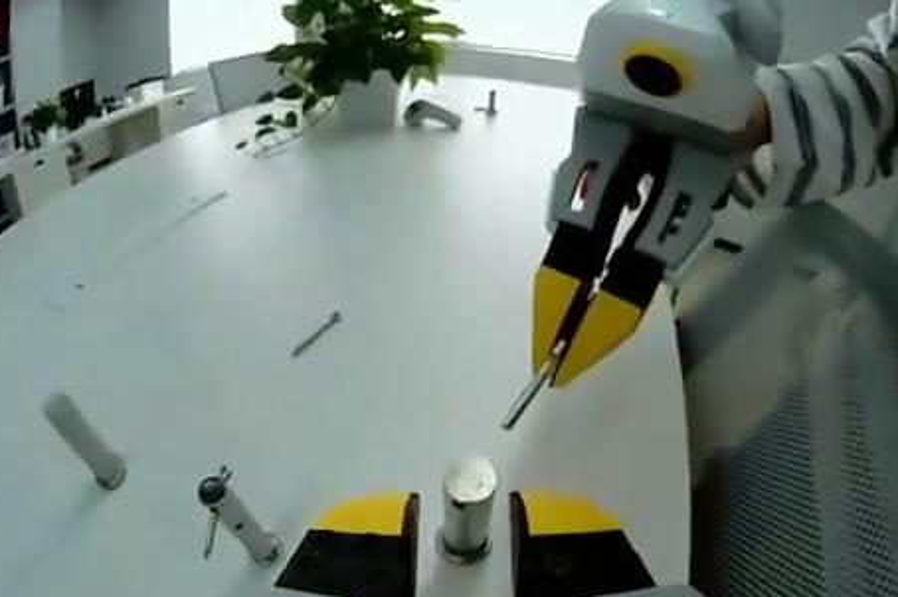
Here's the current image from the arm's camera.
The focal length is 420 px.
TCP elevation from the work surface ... 8.0 cm
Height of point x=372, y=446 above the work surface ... 0.0 cm
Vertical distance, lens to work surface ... 19.6 cm
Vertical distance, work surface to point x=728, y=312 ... 3.1 cm
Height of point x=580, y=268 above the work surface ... 10.8 cm
